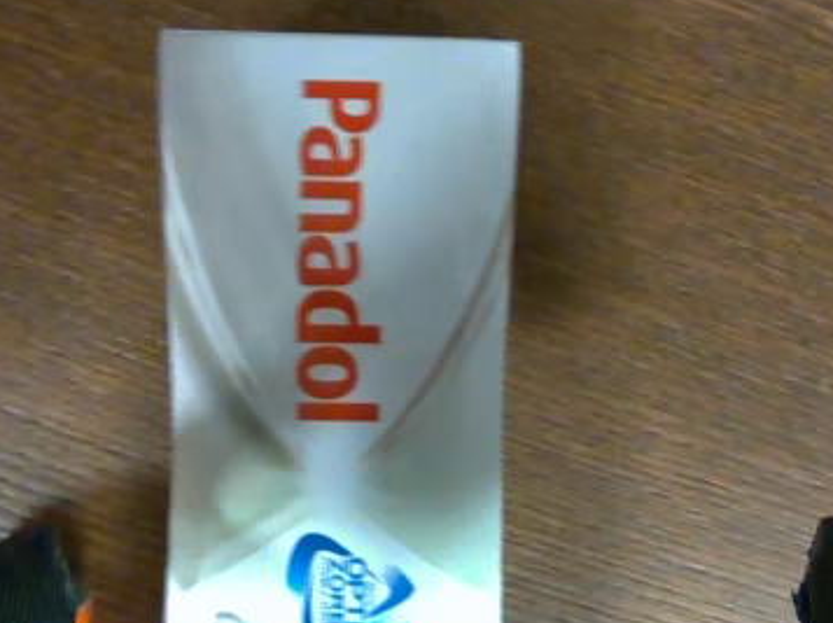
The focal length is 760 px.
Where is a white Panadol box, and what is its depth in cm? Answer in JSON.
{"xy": [337, 131], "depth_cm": 10.6}
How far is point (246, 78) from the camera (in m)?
0.107
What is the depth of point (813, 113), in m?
0.138
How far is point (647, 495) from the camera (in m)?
0.138
